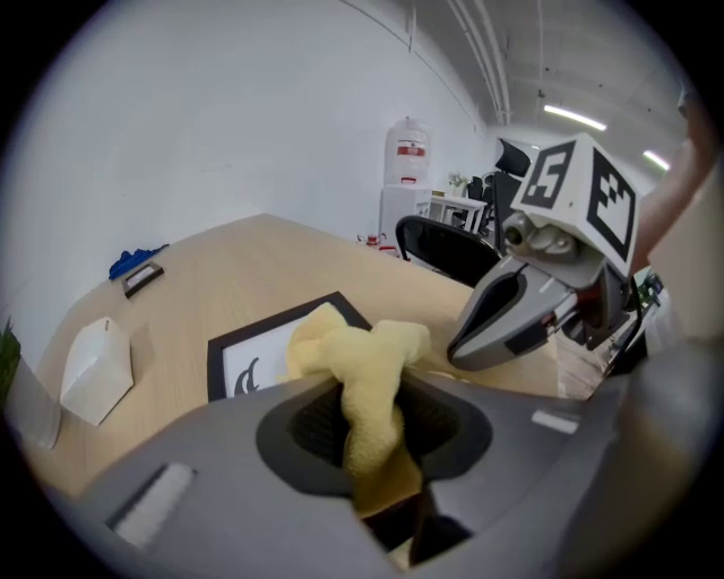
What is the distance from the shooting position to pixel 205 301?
7.81 inches

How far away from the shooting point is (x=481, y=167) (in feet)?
8.89

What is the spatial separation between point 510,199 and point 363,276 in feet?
3.12

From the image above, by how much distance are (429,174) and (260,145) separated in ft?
3.63

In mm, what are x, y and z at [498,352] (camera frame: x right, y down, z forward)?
(96, 46, 99)

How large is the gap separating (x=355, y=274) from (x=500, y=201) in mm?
852

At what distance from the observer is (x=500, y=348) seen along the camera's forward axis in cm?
9.6

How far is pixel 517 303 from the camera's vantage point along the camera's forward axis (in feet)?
0.31

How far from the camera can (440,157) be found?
1.60 meters

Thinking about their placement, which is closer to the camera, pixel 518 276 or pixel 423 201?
pixel 518 276

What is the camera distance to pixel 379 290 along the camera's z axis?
22.8 centimetres

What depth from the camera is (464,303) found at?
20.7 centimetres

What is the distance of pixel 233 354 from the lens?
128mm

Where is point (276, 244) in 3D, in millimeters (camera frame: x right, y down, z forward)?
(-201, -98, 365)

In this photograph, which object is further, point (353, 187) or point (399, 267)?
point (353, 187)

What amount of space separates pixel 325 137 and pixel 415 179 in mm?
669

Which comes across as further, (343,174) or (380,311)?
(343,174)

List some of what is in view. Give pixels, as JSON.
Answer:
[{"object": "cloth", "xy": [360, 372]}]
